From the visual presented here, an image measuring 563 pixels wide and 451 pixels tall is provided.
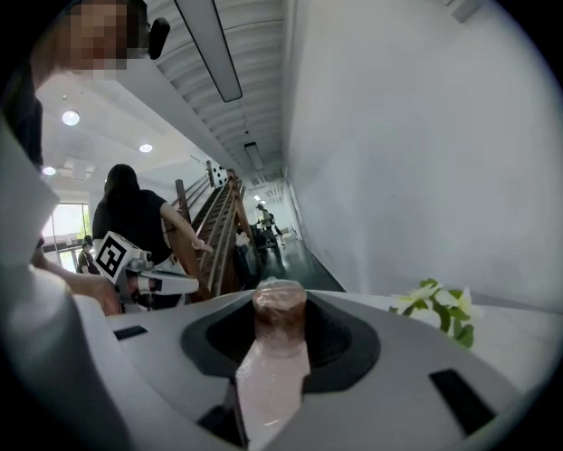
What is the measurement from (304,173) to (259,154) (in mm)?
1226

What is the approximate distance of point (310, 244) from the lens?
119.75 inches

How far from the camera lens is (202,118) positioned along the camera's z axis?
1454 millimetres

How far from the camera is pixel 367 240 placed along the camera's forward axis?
2.310ft

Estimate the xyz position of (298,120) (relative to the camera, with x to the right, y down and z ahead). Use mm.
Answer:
(174, -1121, 1239)

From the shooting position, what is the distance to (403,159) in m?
0.332

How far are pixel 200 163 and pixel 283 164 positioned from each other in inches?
140.20

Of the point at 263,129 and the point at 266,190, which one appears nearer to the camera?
the point at 263,129

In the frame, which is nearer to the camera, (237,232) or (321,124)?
(321,124)

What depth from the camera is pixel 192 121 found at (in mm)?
1278

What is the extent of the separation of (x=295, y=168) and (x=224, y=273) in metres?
2.000

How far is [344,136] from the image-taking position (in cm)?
61.6

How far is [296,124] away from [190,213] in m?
3.261

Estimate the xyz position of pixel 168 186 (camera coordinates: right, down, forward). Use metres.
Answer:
(-2.703, -0.937, 2.668)

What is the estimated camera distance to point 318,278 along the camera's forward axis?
201.8 centimetres

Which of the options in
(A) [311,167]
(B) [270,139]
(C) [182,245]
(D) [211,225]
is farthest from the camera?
(B) [270,139]

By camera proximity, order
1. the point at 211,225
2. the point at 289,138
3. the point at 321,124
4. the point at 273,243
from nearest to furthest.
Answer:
the point at 321,124 < the point at 211,225 < the point at 289,138 < the point at 273,243

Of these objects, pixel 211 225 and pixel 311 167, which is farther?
pixel 211 225

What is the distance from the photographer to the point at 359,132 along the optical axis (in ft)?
1.614

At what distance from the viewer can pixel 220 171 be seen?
6.571 meters

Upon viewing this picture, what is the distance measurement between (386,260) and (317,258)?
2133 mm

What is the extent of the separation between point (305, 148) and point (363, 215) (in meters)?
1.037

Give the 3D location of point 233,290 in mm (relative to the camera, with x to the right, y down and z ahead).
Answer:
(-745, 1011, 1957)
